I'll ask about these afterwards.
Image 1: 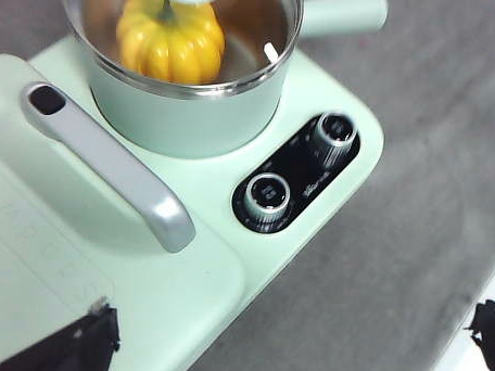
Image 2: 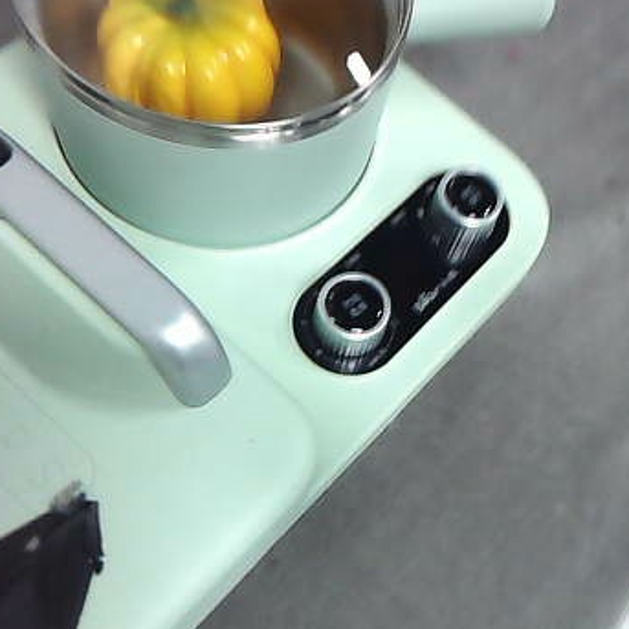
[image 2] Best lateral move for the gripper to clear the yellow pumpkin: right.
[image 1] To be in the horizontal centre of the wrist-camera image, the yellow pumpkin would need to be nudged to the right.
